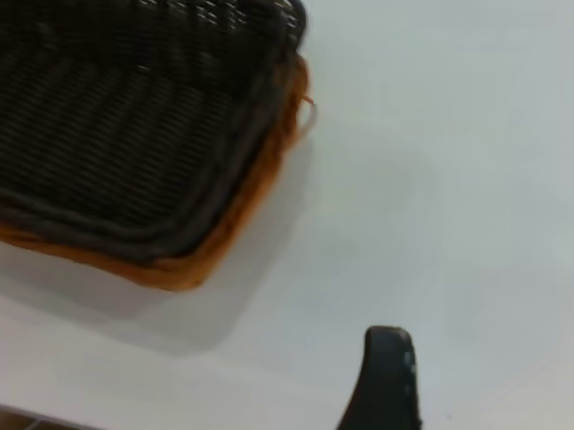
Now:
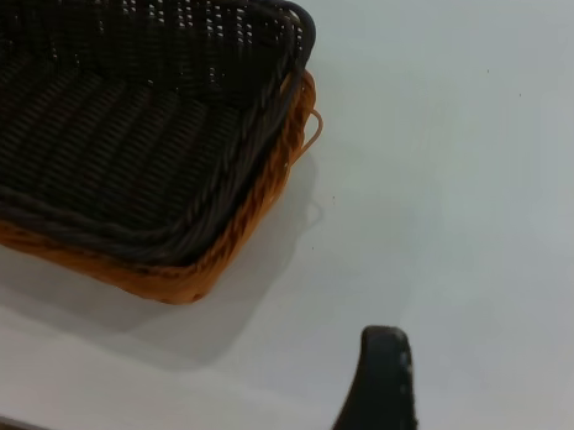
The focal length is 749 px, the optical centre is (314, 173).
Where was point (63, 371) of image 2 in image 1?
[67, 360]
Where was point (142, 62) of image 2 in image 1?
[135, 50]
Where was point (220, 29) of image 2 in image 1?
[211, 15]
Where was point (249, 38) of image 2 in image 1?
[241, 25]
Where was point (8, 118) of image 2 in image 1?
[3, 109]
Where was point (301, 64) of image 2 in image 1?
[294, 52]
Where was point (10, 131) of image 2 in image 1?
[6, 123]
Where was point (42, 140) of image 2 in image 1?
[38, 131]
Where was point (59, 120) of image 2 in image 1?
[55, 110]
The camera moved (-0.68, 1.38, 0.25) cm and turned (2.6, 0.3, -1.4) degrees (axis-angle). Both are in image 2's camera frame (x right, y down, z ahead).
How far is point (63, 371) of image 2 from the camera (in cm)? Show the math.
In image 1: (67, 360)
Lens distortion: small
Without the rotation = (67, 360) rotated by (-2.6, -0.3, 1.4) degrees = (55, 391)
Parallax in y = 391 - 371 = 20 px
Pixels from centre = 391 - 173 = 218 px
Depth = (focal length * move down - pixels from centre * move ahead) / parallax = (749 * 1.38 - 218 * 0.25) / 20 = (1033.62 - 54.5) / 20 = 979.12 / 20 = 49.0 cm
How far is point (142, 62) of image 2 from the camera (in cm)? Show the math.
In image 1: (135, 50)
Lens distortion: small
Without the rotation = (135, 50) rotated by (-2.6, -0.3, 1.4) degrees = (135, 80)
Parallax in y = 80 - 62 = 18 px
Pixels from centre = 80 - 173 = -93 px
Depth = (focal length * move down - pixels from centre * move ahead) / parallax = (749 * 1.38 - (-93) * 0.25) / 18 = (1033.62 - (-23.25)) / 18 = 1056.87 / 18 = 58.7 cm
